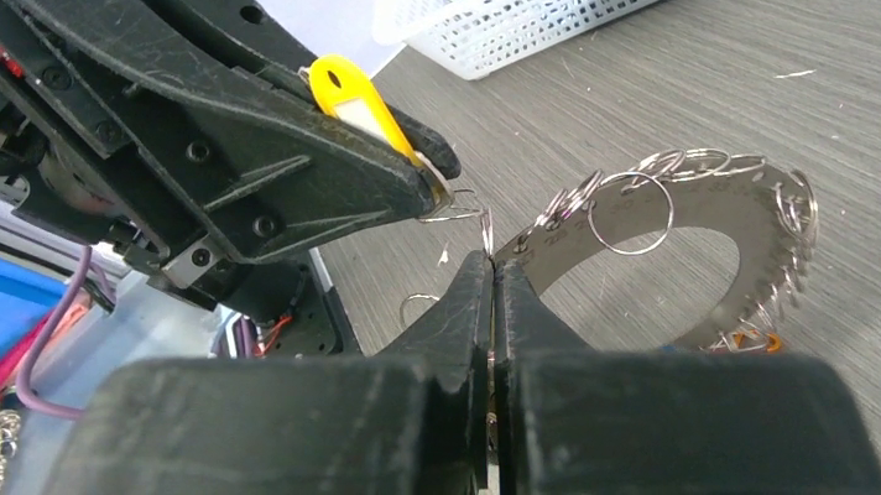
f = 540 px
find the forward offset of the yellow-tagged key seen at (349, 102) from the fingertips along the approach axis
About 2.2 centimeters along the axis.

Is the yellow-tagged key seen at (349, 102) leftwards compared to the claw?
yep

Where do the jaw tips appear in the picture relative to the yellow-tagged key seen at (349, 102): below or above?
The jaw tips appear below the yellow-tagged key seen at (349, 102) in the picture.

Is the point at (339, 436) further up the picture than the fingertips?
Nope.

